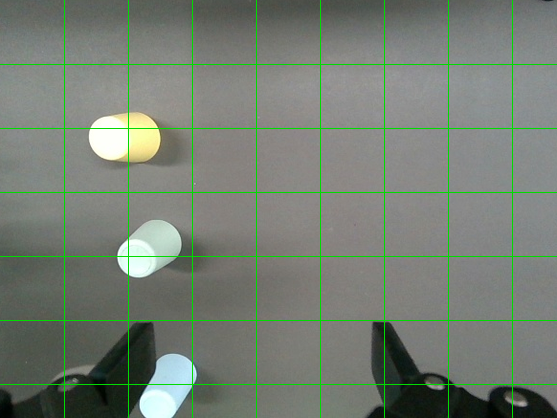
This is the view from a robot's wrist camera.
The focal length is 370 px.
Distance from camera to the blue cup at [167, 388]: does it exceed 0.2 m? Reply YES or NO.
YES
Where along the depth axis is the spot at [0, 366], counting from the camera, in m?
approx. 0.656 m
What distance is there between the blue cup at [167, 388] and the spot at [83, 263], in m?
approx. 0.246 m
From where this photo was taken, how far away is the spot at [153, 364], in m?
approx. 0.156 m
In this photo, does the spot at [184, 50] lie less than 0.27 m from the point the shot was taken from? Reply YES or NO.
NO
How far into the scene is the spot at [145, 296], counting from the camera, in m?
approx. 0.619 m
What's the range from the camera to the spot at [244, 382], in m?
approx. 0.644 m
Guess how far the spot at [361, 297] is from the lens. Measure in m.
approx. 0.603 m
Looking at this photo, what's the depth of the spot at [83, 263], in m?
approx. 0.612 m
